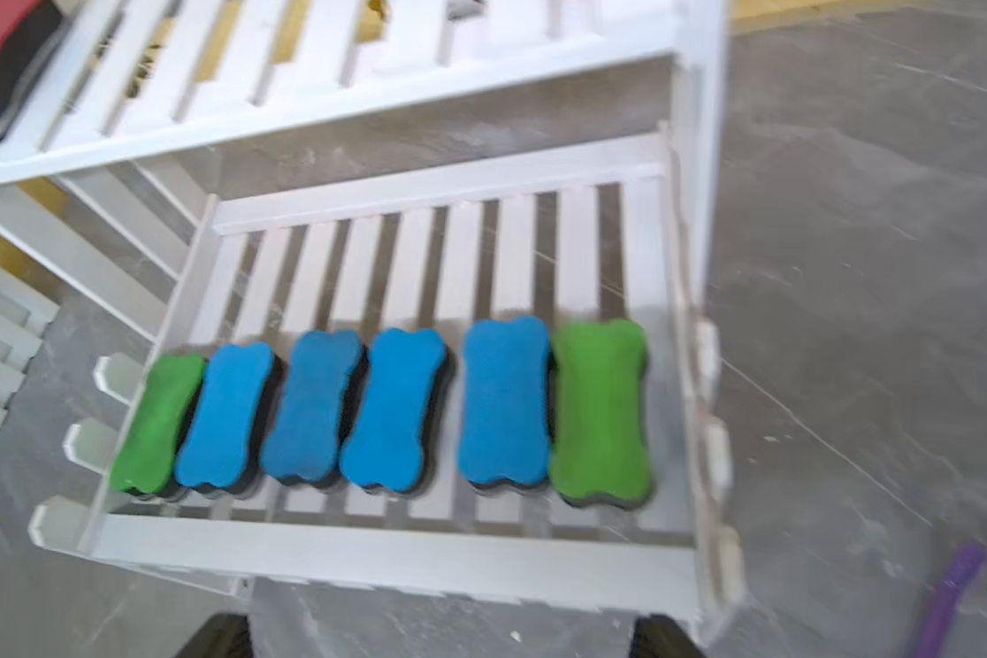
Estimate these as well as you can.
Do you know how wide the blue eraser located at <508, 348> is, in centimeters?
3.4 centimeters
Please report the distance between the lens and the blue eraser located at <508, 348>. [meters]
0.263 meters
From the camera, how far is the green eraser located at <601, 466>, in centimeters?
22.5 centimeters
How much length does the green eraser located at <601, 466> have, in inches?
2.7 inches
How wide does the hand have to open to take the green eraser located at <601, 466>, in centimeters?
3.2 centimeters
